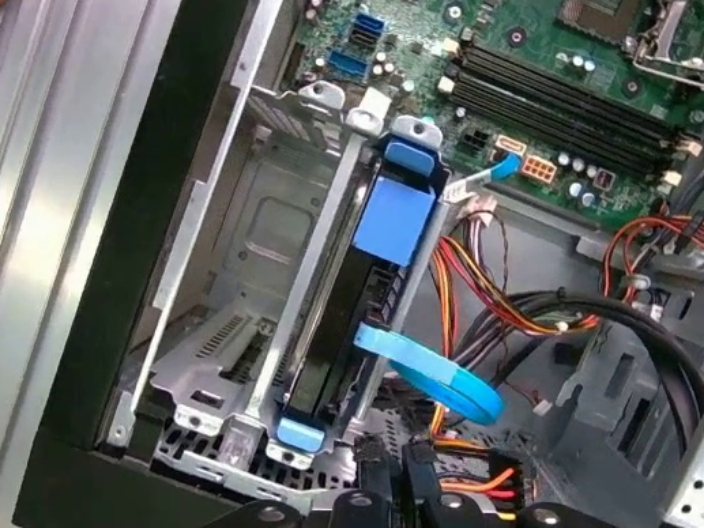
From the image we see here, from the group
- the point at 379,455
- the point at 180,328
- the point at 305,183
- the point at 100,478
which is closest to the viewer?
the point at 379,455

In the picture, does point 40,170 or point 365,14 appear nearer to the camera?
point 365,14

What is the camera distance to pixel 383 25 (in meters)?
0.314

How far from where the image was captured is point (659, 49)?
315mm

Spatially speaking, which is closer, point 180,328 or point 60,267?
point 180,328

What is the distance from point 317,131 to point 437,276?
0.354 feet

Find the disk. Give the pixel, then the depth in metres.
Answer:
(358, 289), 0.197 metres

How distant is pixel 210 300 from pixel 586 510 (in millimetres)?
254

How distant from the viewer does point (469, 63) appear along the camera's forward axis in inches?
12.46

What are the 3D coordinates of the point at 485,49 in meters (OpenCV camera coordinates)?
(0.078, -0.126, 0.316)

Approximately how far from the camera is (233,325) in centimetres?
30.8

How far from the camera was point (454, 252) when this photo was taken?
0.314 m

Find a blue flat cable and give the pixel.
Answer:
(430, 373)

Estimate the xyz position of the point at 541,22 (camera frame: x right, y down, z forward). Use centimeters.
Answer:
(11.4, -14.5, 32.2)

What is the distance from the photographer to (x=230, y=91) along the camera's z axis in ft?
0.573

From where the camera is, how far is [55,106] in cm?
34.2

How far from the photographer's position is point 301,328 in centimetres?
20.1

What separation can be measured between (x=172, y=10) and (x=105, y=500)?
11.23 inches

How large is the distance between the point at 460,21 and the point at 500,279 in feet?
0.530

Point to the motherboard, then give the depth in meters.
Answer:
(558, 57), 0.323 meters
